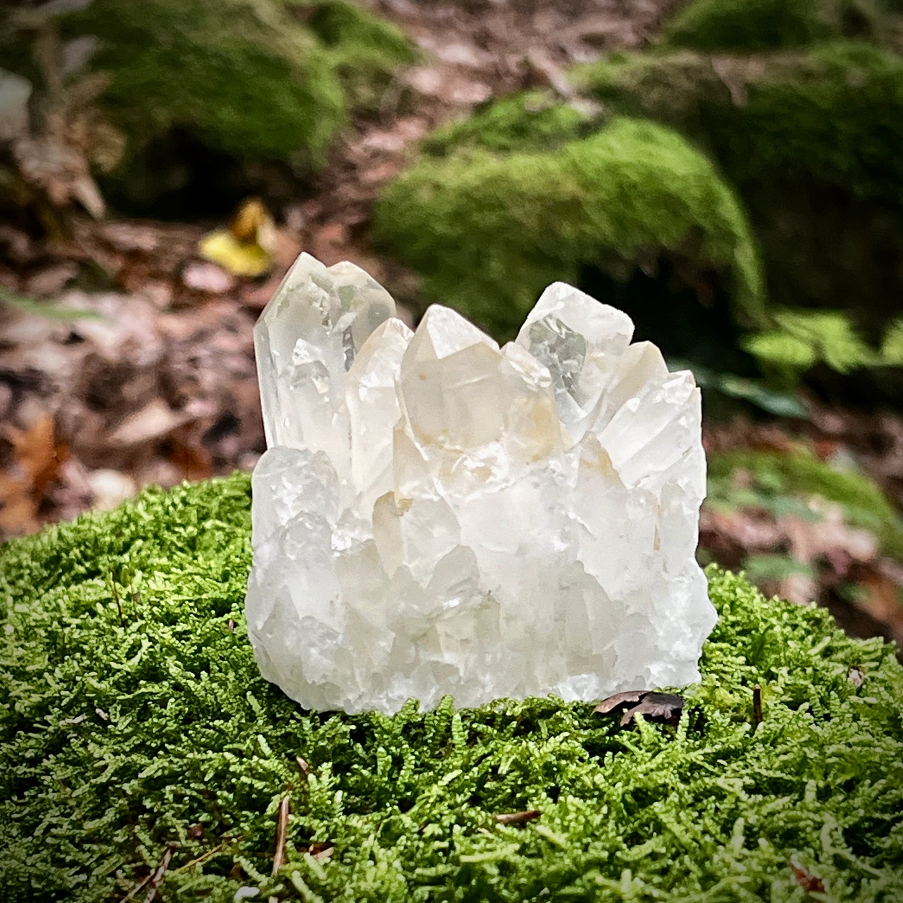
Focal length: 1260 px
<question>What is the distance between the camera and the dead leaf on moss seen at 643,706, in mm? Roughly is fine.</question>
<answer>~204 mm.</answer>
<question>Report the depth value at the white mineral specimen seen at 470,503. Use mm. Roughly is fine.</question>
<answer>~200 mm.</answer>
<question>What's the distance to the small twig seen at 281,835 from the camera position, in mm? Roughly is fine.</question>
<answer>~183 mm.</answer>
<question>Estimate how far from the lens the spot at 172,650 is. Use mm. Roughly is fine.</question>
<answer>~217 mm.</answer>
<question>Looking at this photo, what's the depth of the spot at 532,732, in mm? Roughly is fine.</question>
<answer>~199 mm.</answer>
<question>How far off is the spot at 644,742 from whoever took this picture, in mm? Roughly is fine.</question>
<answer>~196 mm.</answer>
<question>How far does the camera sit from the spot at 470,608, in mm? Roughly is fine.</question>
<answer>~200 mm.</answer>
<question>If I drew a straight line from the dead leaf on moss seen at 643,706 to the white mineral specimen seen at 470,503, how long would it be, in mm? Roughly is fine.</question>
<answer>~43 mm.</answer>
